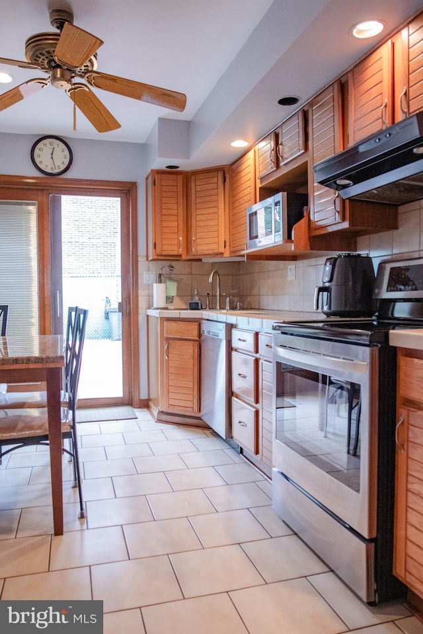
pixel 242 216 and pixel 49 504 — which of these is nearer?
pixel 49 504

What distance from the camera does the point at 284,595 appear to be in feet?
5.18

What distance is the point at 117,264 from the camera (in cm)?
439

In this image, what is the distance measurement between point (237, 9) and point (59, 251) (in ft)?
8.73

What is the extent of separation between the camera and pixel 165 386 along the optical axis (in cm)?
373

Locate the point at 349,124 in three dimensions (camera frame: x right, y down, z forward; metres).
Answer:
(0.66, -0.92, 2.19)

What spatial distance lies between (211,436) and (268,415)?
1.05 metres

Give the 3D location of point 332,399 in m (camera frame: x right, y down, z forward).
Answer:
(0.46, 0.32, 1.76)

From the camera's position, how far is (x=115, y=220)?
4375 millimetres

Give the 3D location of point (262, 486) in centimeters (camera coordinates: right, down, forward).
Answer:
(28, 92, 250)

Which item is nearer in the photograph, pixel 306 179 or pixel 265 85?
pixel 265 85

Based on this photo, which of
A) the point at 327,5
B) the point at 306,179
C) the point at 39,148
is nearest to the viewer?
the point at 327,5

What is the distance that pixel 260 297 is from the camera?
4.01 m

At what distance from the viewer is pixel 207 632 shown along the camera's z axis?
140cm

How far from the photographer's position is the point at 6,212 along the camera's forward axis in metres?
4.08

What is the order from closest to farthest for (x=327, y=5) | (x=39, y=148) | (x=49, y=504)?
(x=327, y=5) < (x=49, y=504) < (x=39, y=148)

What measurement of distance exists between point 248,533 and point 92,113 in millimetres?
2276

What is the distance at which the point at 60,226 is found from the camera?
4230 millimetres

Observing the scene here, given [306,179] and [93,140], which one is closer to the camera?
[306,179]

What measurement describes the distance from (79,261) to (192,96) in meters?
1.84

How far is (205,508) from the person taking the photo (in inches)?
88.1

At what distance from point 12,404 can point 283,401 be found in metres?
1.42

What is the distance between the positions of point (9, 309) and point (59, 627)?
322cm
